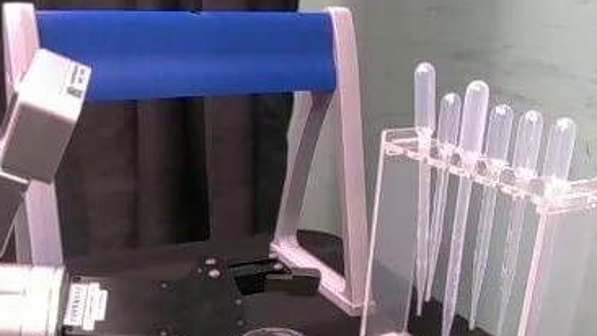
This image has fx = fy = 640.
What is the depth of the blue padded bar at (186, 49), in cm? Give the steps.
Real size ≈ 6.7 cm
Endpoints: (186, 12), (186, 95)
Size in pixels = 95 − 12 = 83 px
Depth = focal length × real size ÷ size in pixels = 640 × 6.7 ÷ 83 = 51.7 cm
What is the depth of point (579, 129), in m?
0.795
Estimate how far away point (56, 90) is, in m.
0.252
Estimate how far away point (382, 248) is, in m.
0.528
